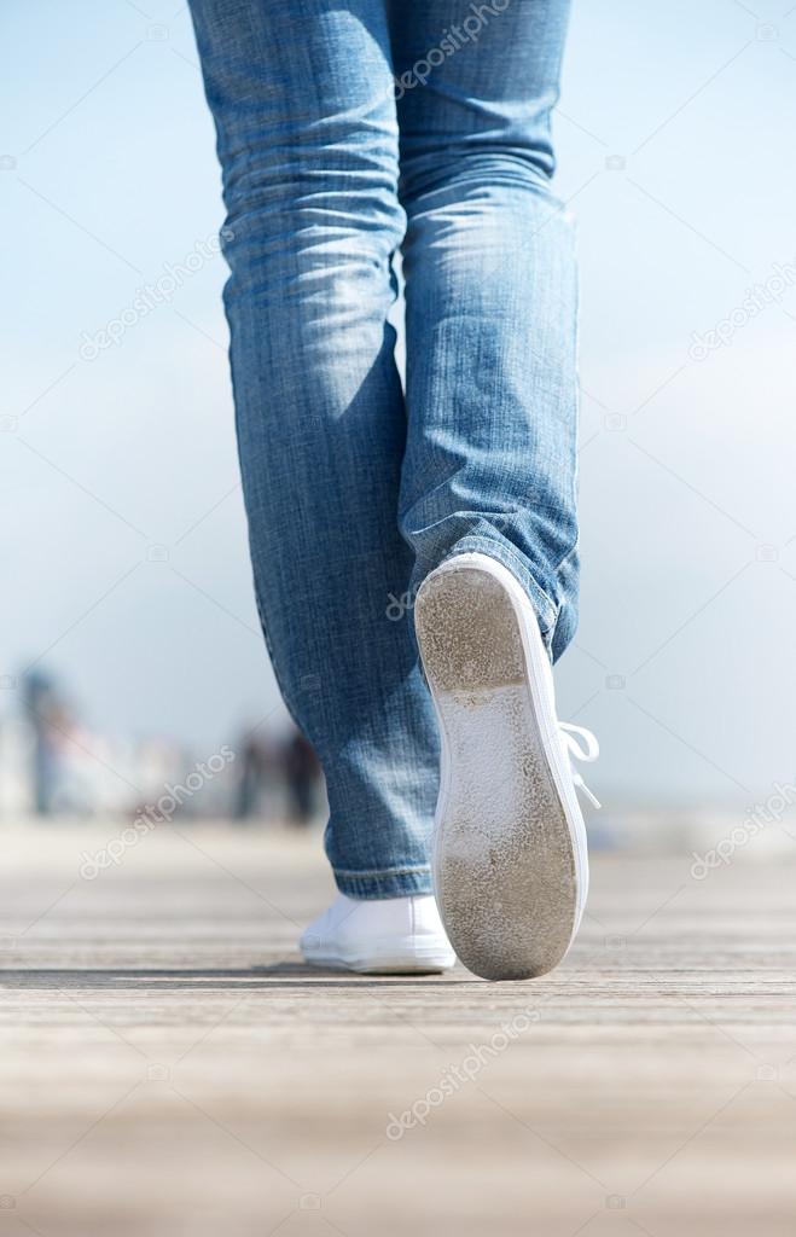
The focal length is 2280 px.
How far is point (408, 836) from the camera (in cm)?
148.3
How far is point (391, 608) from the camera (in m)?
1.478
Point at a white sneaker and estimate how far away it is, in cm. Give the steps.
Location: (500, 777)
Edges: (475, 555), (527, 977)
Apparent size = √((527 − 475)² + (977 − 555)²) = 425 px
Real size ≈ 25.0 cm
Depth = focal length × real size ÷ apparent size = 2280 × 25.0 ÷ 425 = 134.1 cm
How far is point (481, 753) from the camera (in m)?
1.340
